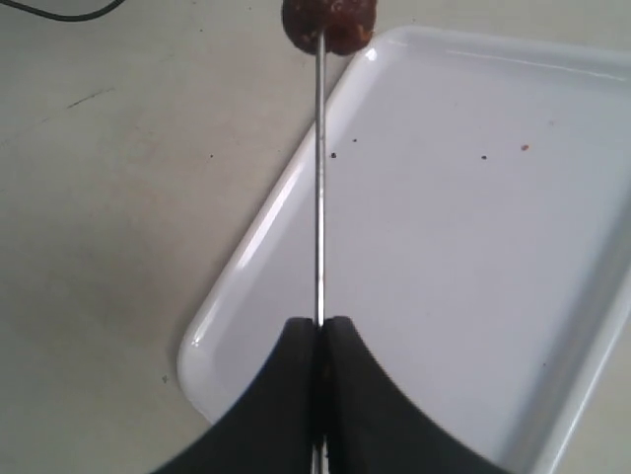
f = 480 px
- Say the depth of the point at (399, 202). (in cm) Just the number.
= 26.8
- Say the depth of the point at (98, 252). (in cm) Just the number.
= 36.9
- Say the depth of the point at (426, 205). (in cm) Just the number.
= 26.0
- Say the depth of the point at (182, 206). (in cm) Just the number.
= 34.9
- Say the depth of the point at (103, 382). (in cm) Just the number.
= 31.4
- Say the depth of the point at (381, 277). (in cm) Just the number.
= 25.4
